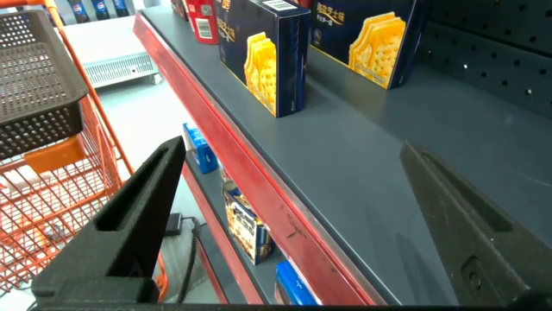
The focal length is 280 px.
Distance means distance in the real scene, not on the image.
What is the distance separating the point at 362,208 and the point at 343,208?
0.046 feet

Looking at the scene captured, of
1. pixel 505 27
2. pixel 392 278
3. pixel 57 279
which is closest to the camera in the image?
pixel 57 279

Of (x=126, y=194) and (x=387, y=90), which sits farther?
(x=387, y=90)

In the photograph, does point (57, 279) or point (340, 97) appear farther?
point (340, 97)

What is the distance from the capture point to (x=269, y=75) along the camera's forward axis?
0.277 metres

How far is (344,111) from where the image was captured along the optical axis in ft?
0.992

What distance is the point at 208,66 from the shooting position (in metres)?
0.376

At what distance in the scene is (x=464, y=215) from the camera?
81 mm

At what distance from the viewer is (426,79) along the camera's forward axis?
0.344 meters

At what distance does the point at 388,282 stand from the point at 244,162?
152 mm

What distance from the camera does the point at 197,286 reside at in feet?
3.235

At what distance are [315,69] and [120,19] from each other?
1709 mm

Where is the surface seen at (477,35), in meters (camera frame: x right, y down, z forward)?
(0.224, -0.133, 0.313)

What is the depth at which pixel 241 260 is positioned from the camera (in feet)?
1.739

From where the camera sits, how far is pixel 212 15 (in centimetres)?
39.3

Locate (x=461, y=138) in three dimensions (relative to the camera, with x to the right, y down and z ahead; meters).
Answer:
(0.172, -0.016, 0.262)

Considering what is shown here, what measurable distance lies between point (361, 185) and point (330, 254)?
64mm

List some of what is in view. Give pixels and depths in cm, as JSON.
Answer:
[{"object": "cracker boxes", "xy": [263, 56], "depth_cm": 27.2}]
